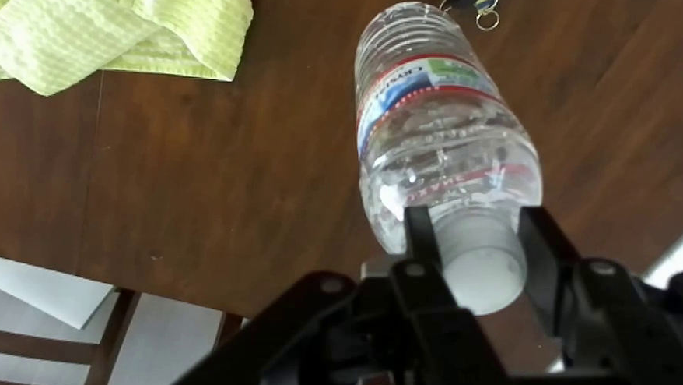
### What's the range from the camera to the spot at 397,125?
20.2 cm.

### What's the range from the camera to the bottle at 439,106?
19.9 cm.

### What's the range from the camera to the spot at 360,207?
71.9 cm.

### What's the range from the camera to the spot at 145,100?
62.8 cm.

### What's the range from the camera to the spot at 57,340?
117.2 cm.

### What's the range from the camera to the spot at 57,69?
56.8 cm.

